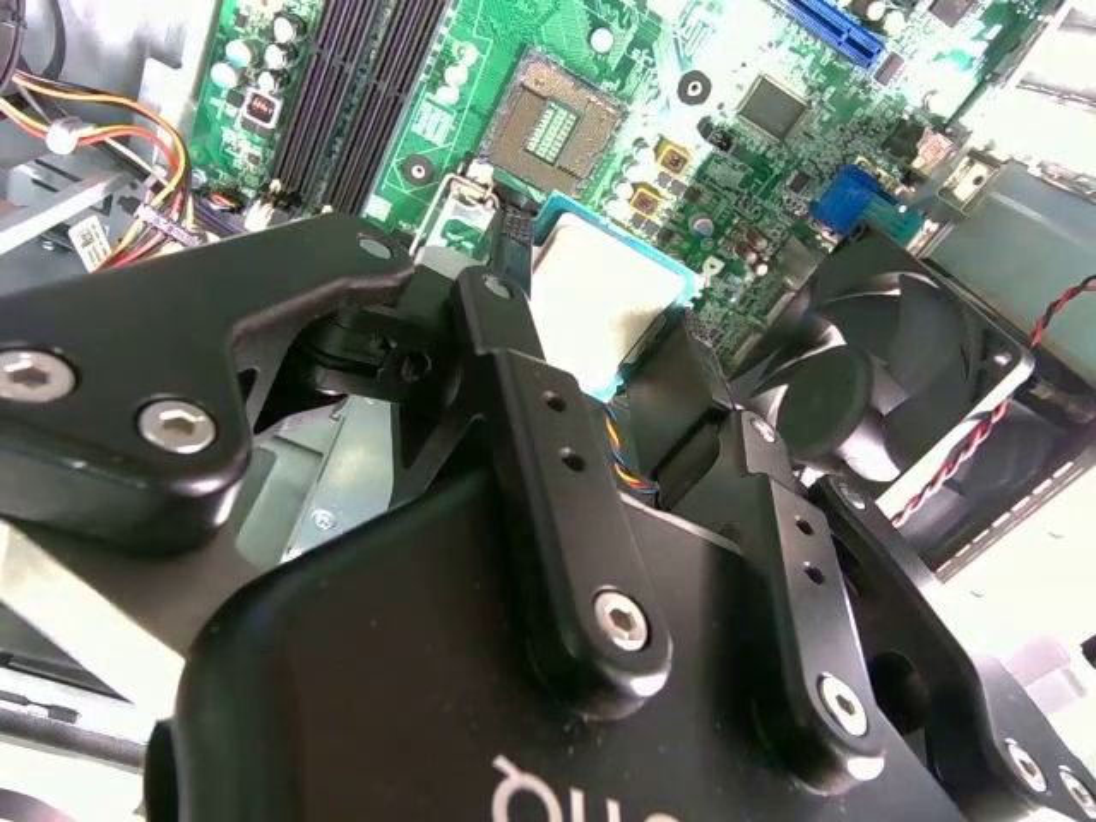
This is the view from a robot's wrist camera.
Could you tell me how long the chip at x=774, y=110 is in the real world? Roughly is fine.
21 mm

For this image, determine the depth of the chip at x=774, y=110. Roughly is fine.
244 mm

